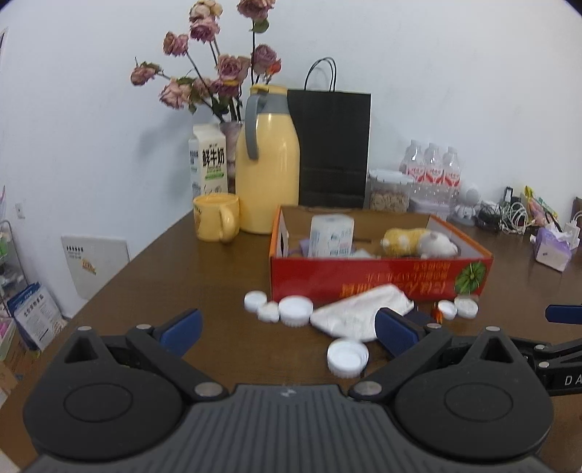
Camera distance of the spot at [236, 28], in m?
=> 0.610 metres or so.
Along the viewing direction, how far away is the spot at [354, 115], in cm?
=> It's 59.7 centimetres away.
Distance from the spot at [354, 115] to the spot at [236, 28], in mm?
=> Straight line: 452 millimetres.
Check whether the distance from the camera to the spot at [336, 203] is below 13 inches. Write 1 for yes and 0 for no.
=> 0
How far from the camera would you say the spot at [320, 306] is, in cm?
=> I'd say 34.0 centimetres.
